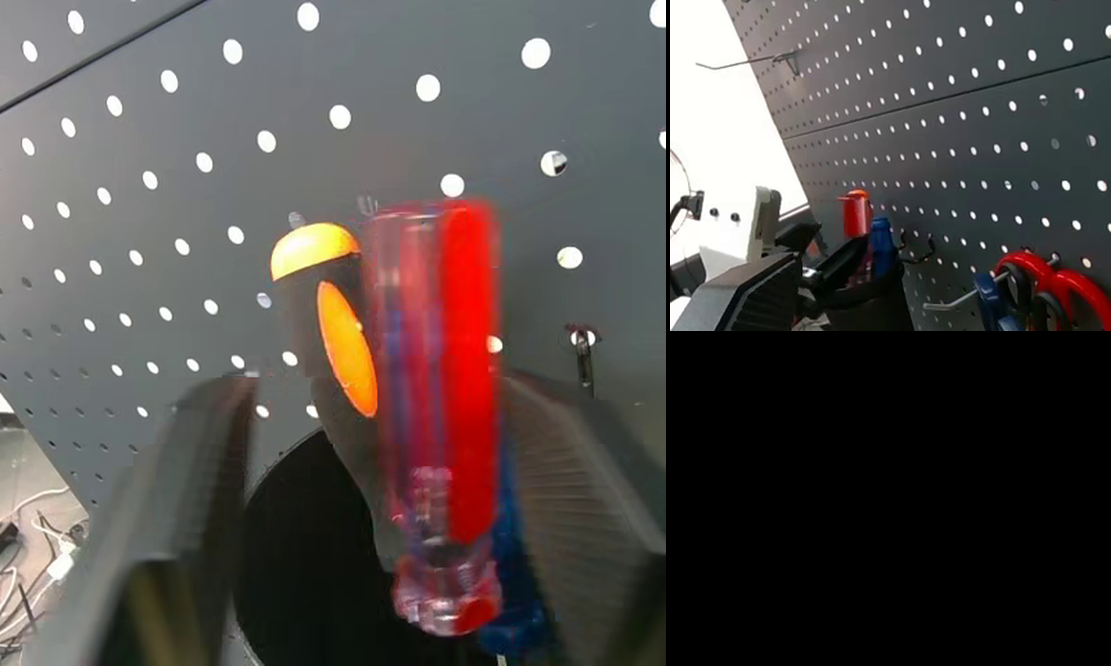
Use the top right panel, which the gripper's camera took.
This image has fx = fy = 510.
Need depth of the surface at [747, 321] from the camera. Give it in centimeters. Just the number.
7.6
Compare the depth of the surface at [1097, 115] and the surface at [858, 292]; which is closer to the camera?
surface at [1097, 115]
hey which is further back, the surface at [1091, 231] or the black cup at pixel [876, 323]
black cup at pixel [876, 323]
